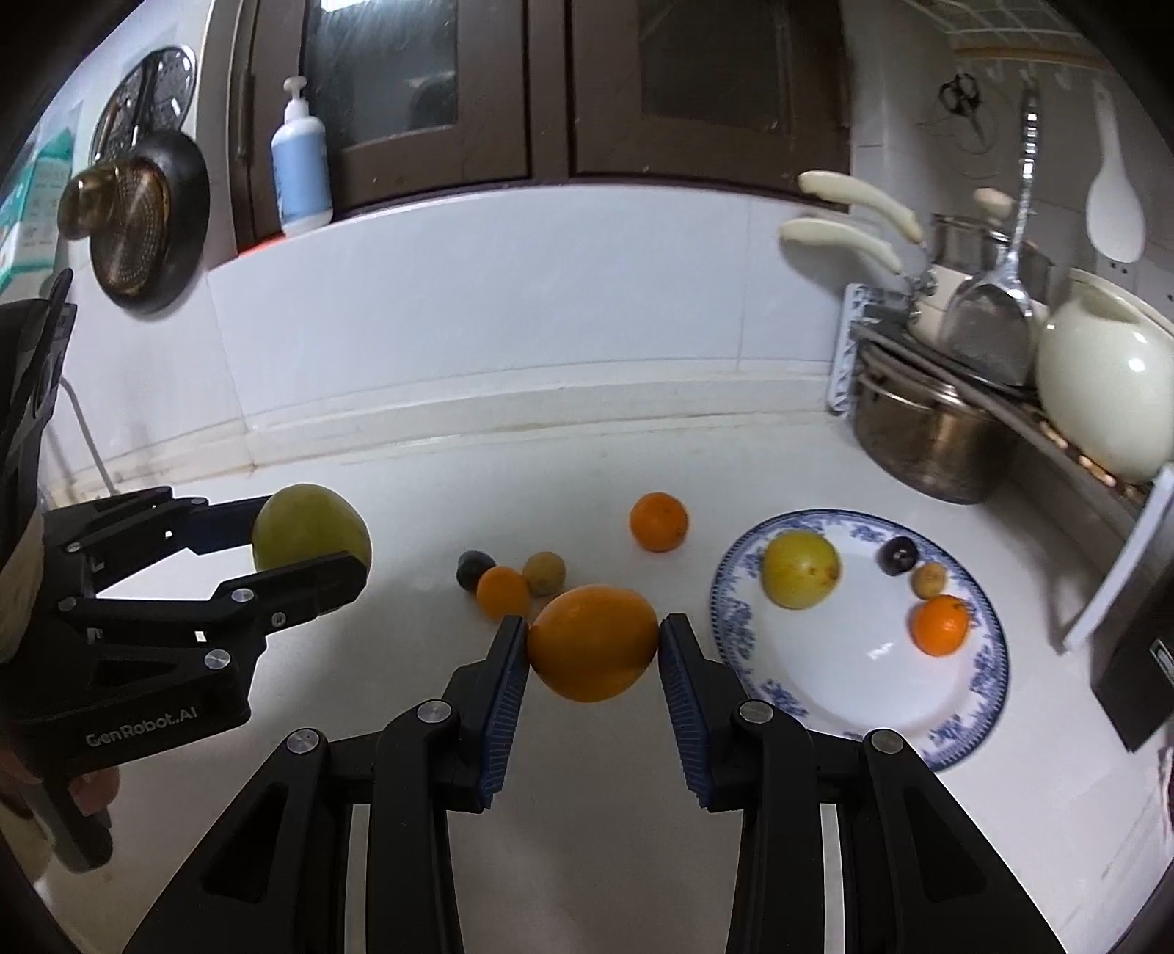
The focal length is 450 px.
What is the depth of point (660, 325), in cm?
43.2
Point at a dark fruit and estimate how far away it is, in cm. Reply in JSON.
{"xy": [899, 555], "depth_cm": 26.5}
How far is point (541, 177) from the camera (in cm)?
37.8
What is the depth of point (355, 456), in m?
0.431
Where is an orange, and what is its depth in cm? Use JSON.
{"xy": [593, 641], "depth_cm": 10.7}
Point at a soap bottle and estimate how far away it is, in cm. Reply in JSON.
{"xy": [291, 173], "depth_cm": 27.4}
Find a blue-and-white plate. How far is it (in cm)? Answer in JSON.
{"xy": [841, 664], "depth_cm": 22.3}
